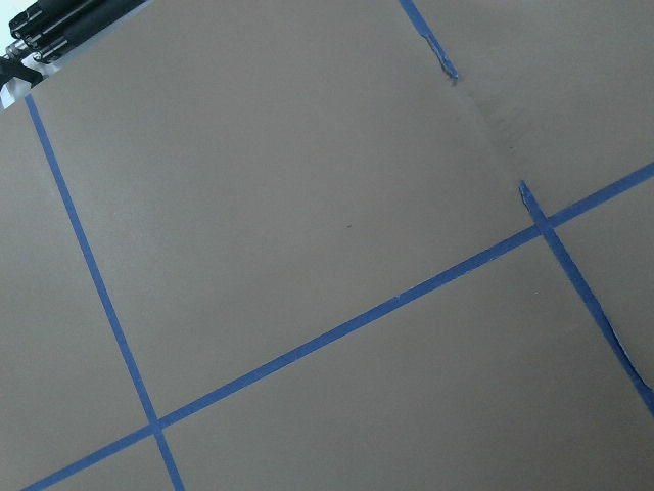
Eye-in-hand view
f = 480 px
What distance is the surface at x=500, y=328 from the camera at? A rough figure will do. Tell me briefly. Estimated at 392 mm.
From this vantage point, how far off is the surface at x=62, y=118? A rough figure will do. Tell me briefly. Estimated at 523 mm.
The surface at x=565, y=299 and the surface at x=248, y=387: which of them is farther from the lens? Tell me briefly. The surface at x=248, y=387 sits farther back.
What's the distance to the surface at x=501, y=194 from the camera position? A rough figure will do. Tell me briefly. Roughly 401 mm from the viewpoint.
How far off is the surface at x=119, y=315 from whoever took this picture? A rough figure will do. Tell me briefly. 484 mm or so.
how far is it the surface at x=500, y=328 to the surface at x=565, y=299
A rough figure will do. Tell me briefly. My estimate is 56 mm.
